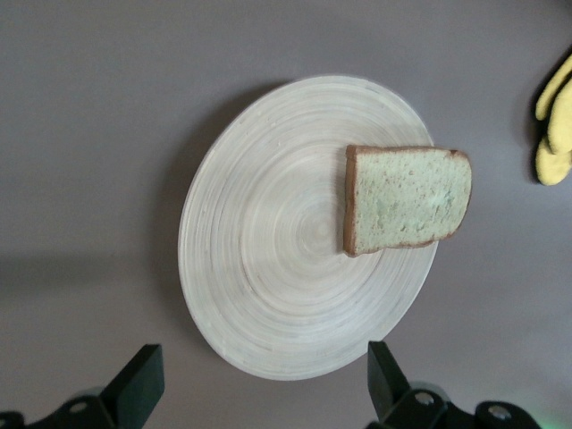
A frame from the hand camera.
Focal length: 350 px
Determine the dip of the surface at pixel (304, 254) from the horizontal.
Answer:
roughly 2 degrees
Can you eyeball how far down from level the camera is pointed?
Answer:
roughly 60 degrees
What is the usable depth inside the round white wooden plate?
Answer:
roughly 3 centimeters
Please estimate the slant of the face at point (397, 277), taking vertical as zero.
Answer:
roughly 69 degrees
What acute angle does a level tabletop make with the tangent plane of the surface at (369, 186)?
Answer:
roughly 16 degrees
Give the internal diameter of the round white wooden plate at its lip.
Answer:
roughly 28 centimeters
